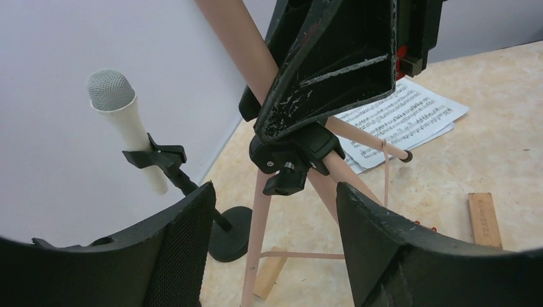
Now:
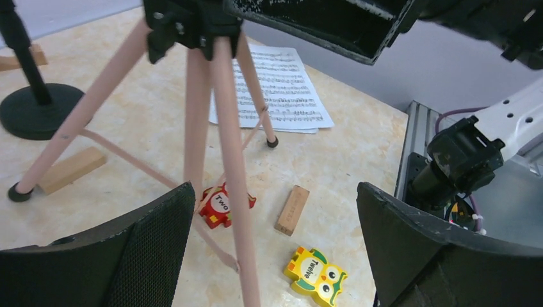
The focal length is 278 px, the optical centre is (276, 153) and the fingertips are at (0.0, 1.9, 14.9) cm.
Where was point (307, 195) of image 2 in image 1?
[490, 198]
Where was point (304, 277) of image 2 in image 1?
out of view
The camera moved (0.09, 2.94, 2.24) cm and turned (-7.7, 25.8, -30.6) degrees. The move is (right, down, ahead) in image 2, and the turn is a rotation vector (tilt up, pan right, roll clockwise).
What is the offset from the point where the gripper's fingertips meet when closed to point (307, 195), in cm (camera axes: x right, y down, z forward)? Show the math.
In image 1: (490, 198)
Lens distortion: small, but there's too little parallax to triangulate reliably
Depth by eye: about 41.0 cm
Right of the camera = (x - centre x) * depth / focal length = (307 - 276) * 41.0 / 278 = 4.6 cm
Down from the camera = (y - centre y) * depth / focal length = (195 - 153) * 41.0 / 278 = 6.2 cm
From the fingertips = (right, down, depth) - fingertips = (4.6, 6.2, 41.0) - (0.0, 1.9, 14.9) = (4.6, 4.3, 26.1) cm
If I closed now, would that point be between the fingertips? no
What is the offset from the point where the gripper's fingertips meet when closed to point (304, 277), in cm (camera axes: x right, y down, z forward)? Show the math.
In image 1: out of view, so can't triangulate
Depth by eye: about 32.4 cm
Right of the camera: about 3.3 cm
Down from the camera: about 14.6 cm
From the fingertips = (right, down, depth) - fingertips = (3.3, 14.6, 32.4) - (0.0, 1.9, 14.9) = (3.3, 12.7, 17.5) cm
If I closed now, would that point be between the fingertips? no
